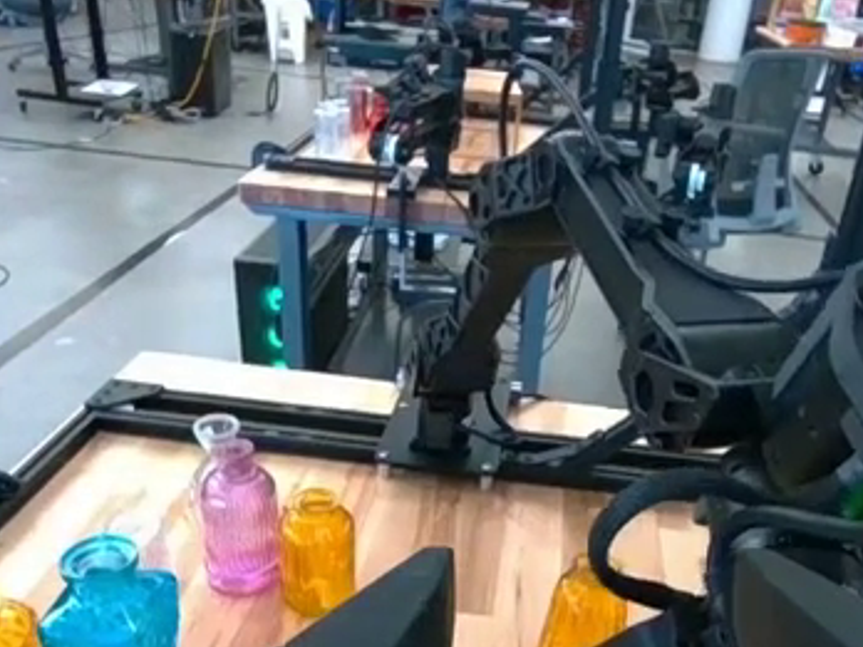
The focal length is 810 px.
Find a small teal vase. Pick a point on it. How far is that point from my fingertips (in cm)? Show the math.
Where the fingertips would meet: at (607, 585), depth ≈ 11.0 cm
Small teal vase: at (112, 623), depth ≈ 50.2 cm
Forward = object depth − fingertip depth = 50.2 − 11.0 = 39.2 cm
Right of the fingertips ≈ -27.5 cm
Down from the fingertips ≈ 9.3 cm
Distance = √(forward² + right² + down²) = √(39.2² + (-27.5)² + 9.3²) = 48.8 cm
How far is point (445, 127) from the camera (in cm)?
174.5
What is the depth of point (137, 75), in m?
6.04
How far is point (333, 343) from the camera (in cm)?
236.0
